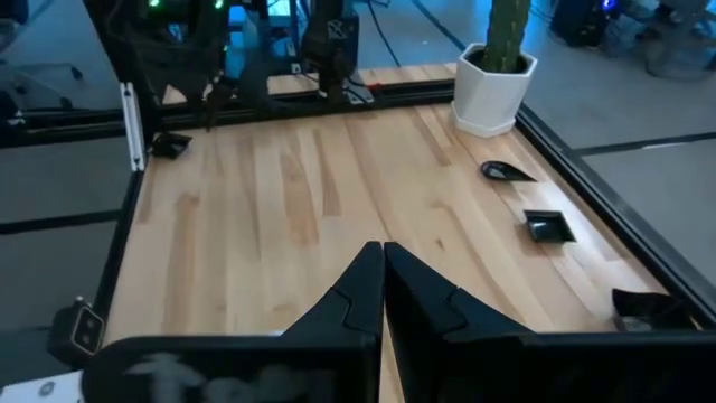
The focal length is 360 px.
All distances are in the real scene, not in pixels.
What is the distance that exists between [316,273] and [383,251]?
1.352ft

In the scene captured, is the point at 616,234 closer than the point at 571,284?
No

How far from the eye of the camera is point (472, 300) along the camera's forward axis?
70 mm

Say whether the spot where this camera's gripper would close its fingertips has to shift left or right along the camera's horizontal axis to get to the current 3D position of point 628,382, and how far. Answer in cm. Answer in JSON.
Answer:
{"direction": "right", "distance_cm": 1.7}

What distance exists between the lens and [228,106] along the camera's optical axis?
74.4 centimetres

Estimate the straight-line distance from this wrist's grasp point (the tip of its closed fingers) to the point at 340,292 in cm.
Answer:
3.9

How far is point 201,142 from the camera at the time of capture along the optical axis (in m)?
0.695

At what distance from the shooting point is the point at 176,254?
511 mm

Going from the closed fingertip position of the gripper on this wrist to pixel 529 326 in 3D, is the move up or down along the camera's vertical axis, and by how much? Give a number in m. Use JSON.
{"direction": "down", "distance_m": 0.140}

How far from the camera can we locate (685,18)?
273.9cm

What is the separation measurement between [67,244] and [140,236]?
0.097m

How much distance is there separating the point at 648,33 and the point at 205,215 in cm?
406.0

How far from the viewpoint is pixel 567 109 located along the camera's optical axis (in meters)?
2.530

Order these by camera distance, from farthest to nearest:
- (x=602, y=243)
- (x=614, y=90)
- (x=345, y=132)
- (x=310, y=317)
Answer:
1. (x=614, y=90)
2. (x=345, y=132)
3. (x=602, y=243)
4. (x=310, y=317)

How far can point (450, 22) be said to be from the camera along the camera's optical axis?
3.521 metres

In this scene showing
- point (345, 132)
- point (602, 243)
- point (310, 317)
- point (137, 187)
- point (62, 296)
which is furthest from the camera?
point (345, 132)

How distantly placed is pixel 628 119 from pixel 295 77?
8.406 ft

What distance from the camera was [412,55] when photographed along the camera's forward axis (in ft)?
9.709

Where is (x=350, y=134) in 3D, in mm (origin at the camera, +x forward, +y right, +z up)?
(728, -11, 130)

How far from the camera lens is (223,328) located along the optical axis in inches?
17.20

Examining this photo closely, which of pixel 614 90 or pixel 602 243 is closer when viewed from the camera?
pixel 602 243

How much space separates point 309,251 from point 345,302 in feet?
1.520

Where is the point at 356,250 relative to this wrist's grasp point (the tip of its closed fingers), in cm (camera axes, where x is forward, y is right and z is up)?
(41.9, -1.1, -5.4)

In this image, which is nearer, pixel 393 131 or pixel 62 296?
pixel 62 296

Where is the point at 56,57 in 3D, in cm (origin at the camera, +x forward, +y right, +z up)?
(252.8, -211.2, 100.0)

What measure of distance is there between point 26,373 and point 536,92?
3.028 meters

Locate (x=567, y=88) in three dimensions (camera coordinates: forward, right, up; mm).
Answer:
(2742, 1609, 843)
